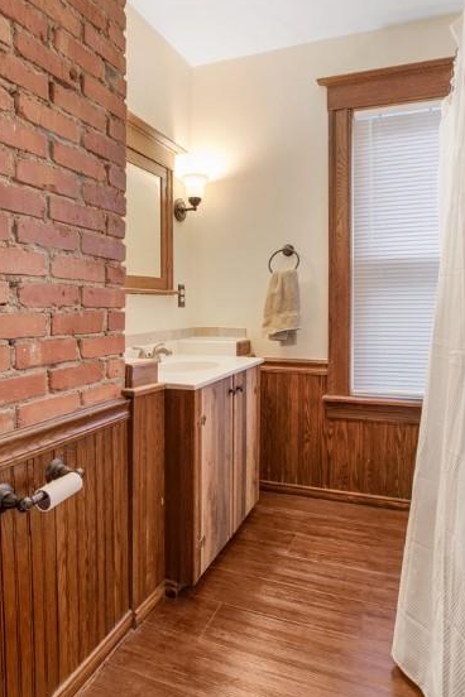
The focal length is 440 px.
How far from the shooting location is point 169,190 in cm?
252

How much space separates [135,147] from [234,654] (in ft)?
7.09

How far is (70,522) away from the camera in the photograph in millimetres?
1309

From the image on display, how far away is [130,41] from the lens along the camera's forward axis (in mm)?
2095

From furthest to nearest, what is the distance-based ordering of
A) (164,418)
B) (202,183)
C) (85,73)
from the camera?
1. (202,183)
2. (164,418)
3. (85,73)

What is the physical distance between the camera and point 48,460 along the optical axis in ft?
3.97

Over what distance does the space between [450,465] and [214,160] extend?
2.35 meters

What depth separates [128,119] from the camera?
2058mm

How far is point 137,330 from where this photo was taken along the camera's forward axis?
7.59 ft

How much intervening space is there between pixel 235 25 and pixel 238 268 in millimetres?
1375

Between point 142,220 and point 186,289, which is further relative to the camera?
point 186,289

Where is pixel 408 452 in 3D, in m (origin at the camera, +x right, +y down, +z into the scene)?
(0.98, 0.57, 2.47)

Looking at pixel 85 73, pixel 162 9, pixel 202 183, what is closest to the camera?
pixel 85 73

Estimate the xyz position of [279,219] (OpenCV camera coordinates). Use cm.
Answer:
(30, -81, 265)

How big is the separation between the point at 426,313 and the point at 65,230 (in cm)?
195

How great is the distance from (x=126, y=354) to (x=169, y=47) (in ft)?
6.07

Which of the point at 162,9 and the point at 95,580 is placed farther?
the point at 162,9

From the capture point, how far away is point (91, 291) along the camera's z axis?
134 cm

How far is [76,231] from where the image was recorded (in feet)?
4.13

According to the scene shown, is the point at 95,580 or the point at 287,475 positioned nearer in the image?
the point at 95,580

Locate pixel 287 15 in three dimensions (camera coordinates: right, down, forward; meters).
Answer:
(0.30, -1.80, 2.21)

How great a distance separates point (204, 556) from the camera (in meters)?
1.84

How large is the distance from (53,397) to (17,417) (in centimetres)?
12
